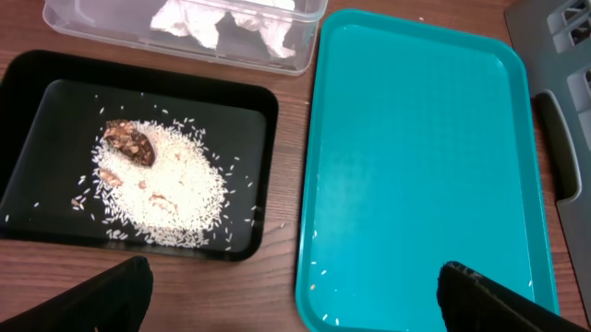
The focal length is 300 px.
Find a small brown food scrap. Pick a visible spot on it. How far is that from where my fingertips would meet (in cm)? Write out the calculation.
Where the fingertips would meet: at (293, 272), depth ≈ 9.5 cm
Small brown food scrap: at (124, 137), depth ≈ 30.4 cm
Ahead = object depth − fingertip depth = 30.4 − 9.5 = 20.9 cm
Right of the fingertips ≈ -17.5 cm
Down from the fingertips ≈ -6.3 cm
Straight-line distance = √(ahead² + right² + down²) = √(20.9² + (-17.5)² + (-6.3)²) = 28.0 cm
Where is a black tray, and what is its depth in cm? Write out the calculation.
Position in the image: (58, 87)
Opposite edges: (123, 249), (142, 68)
Apparent span = √((142 − 123)² + (249 − 68)²) = 182 px
Physical span ≈ 18.6 cm
Depth = focal length × physical span / apparent span = 300 × 18.6 / 182 = 30.7 cm
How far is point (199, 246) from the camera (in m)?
0.307
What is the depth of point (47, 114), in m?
0.319
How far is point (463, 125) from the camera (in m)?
0.403
